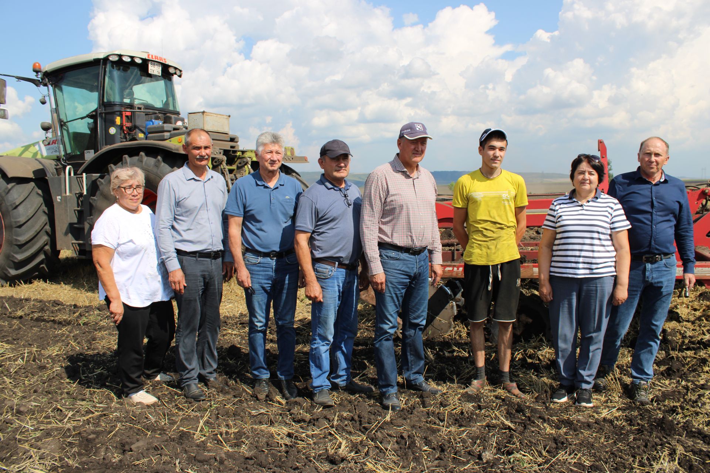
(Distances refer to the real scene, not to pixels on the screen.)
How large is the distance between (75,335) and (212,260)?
7.64ft

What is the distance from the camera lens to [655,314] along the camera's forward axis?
3.45m

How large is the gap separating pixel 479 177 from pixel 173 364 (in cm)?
281

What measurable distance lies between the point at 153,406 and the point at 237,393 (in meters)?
0.55

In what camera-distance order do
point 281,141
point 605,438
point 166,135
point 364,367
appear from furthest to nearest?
point 166,135 → point 364,367 → point 281,141 → point 605,438

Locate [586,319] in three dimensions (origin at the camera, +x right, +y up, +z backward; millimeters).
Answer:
(1494, -539, -3373)

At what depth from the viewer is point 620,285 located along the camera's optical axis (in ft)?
10.9

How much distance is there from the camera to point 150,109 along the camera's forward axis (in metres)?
7.17

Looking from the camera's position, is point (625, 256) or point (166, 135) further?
point (166, 135)

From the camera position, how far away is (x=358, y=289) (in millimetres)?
3547

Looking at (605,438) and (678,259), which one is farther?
(678,259)

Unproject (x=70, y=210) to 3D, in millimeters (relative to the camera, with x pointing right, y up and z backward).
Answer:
(-3721, 346, -6828)

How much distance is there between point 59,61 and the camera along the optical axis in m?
7.02

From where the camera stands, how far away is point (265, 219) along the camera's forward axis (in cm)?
342

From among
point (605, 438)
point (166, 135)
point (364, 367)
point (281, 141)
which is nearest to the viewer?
point (605, 438)

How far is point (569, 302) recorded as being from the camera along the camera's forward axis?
3.38m

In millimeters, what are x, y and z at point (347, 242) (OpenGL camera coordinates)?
(-46, -39, -3359)

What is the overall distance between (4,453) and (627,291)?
148 inches

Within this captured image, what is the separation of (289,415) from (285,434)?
0.24m

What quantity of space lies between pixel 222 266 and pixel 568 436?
242 cm

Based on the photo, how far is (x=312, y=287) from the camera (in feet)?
10.8

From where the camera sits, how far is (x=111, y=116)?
690 cm
